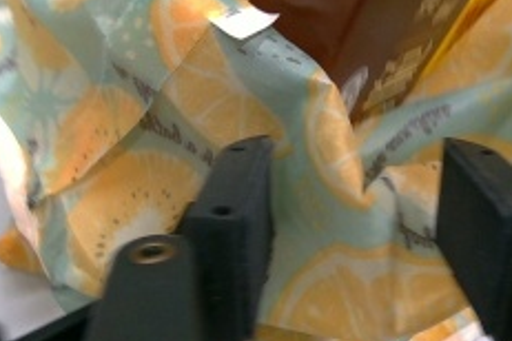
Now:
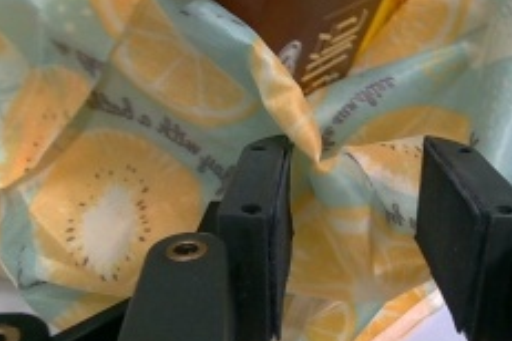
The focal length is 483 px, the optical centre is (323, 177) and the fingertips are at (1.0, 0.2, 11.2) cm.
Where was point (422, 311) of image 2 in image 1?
out of view
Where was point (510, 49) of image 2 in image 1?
out of view
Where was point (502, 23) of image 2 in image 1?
out of view
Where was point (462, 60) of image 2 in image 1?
out of view
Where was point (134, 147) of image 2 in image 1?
[174, 172]
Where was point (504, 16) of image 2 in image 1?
out of view
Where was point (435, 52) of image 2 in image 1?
[495, 82]
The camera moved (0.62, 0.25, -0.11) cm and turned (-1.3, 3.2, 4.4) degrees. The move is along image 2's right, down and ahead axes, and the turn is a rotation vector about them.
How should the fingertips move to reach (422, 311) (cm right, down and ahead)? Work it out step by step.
In image 1: out of view, so can't triangulate
Depth by eye ≈ 18.2 cm
Right of the camera = (x - centre x) * depth / focal length = (422 - 323) * 18.2 / 483 = 3.7 cm
Down from the camera = (y - centre y) * depth / focal length = (311 - 177) * 18.2 / 483 = 5.0 cm
Offset = (right, down, depth) - fingertips = (3.7, 5.0, 18.2) - (1.0, 0.2, 11.2) = (2.7, 4.8, 7.0) cm
Between the fingers? no
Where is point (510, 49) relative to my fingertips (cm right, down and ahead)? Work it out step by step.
In image 1: out of view, so can't triangulate
Depth by eye ≈ 12.5 cm
Right of the camera = (x - centre x) * depth / focal length = (510 - 323) * 12.5 / 483 = 4.8 cm
Down from the camera = (y - centre y) * depth / focal length = (49 - 177) * 12.5 / 483 = -3.3 cm
Offset = (right, down, depth) - fingertips = (4.8, -3.3, 12.5) - (1.0, 0.2, 11.2) = (3.8, -3.5, 1.3) cm
Between the fingers? no
